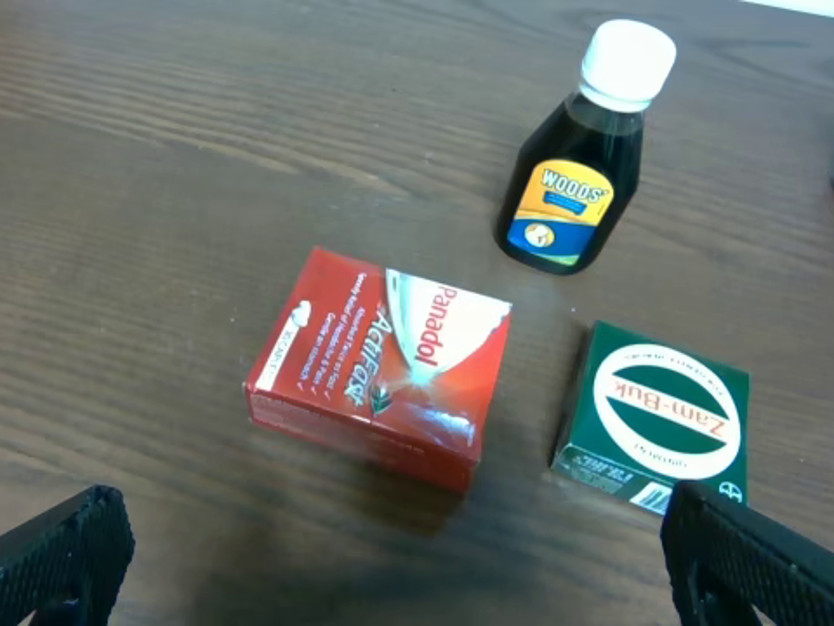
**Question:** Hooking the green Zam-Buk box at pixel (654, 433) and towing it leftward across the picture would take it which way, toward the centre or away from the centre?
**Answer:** toward the centre

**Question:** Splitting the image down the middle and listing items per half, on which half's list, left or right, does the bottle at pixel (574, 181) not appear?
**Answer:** left

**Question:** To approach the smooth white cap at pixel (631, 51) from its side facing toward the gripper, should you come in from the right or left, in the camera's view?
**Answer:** left

